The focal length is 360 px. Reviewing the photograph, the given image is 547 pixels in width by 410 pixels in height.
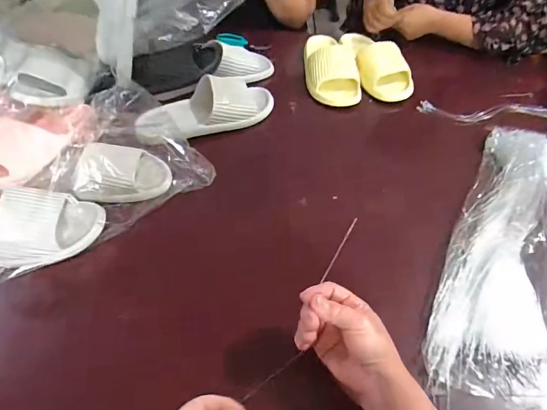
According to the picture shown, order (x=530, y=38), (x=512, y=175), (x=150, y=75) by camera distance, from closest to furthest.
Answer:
(x=512, y=175) → (x=150, y=75) → (x=530, y=38)

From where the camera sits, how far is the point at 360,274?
552 millimetres

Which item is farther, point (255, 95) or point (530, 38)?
point (530, 38)

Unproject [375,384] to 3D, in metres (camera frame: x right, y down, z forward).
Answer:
(0.098, 0.173, 0.345)

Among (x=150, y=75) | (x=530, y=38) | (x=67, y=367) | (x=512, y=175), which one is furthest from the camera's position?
(x=530, y=38)

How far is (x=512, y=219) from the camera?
0.541m

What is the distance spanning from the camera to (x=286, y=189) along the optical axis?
0.634m

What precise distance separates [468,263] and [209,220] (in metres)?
0.396

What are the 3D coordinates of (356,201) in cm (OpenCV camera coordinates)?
(13.6, -0.6, 58.7)

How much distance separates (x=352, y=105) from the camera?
0.756 meters

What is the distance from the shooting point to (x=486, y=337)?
43.4 cm

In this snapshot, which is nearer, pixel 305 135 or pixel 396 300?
pixel 396 300

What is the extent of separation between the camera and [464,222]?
55.1cm

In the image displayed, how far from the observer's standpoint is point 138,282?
1.786ft

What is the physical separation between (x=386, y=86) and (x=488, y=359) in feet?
1.862

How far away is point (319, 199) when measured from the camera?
614 mm

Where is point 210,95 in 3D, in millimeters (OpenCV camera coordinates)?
(-120, -210, 689)

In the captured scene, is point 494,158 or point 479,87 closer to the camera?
point 494,158

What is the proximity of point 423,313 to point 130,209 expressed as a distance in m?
0.447

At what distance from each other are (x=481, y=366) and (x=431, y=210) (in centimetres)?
22.5

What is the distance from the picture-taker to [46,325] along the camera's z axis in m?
0.477

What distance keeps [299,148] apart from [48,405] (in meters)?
0.538

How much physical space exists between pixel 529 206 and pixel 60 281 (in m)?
0.700
